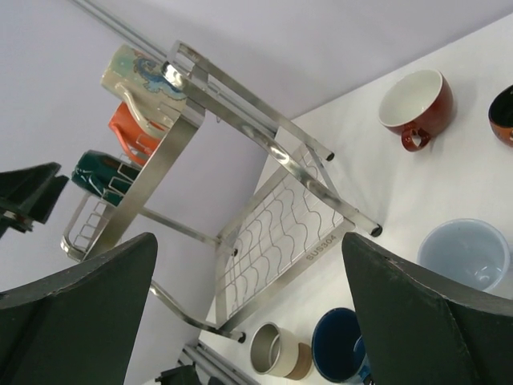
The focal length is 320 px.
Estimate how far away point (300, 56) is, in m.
0.77
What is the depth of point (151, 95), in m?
0.46
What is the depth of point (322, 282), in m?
0.58
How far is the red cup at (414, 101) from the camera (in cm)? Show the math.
Physical size ≈ 11.5 cm
Opposite edges: (396, 83), (442, 130)
Size in the image = √((442 - 396)² + (130 - 83)²) = 66 px
Depth = focal length × physical size / size in the image = 320 × 11.5 / 66 = 55.8 cm
